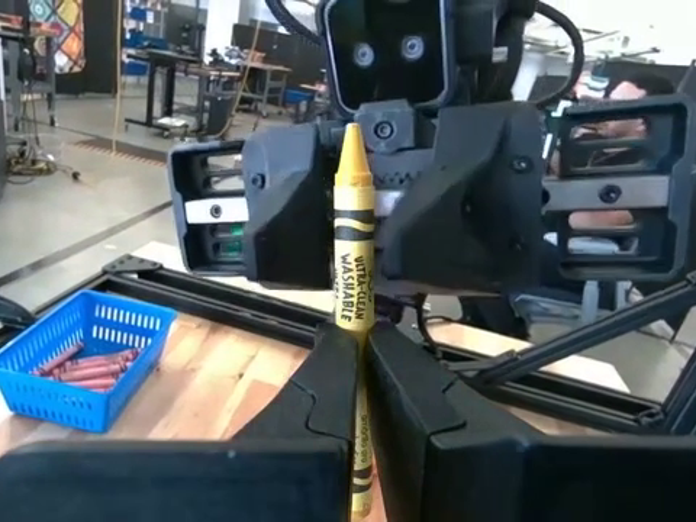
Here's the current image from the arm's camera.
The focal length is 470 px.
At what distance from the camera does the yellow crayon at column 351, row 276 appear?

0.095 metres

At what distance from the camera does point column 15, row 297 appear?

1.994 metres

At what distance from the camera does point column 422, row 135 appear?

0.172 metres

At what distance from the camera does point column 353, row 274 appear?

0.095 metres

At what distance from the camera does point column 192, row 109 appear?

5.745 metres

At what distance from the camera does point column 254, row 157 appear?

0.167 metres

